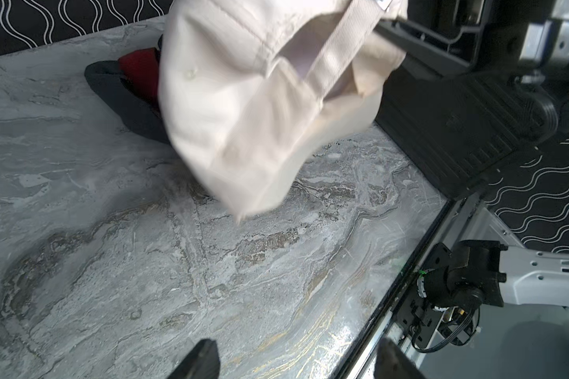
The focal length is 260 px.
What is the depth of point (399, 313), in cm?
45.3
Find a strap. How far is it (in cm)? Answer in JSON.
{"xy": [322, 75], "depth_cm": 15.1}
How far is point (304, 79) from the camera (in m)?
0.153
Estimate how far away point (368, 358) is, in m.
0.416
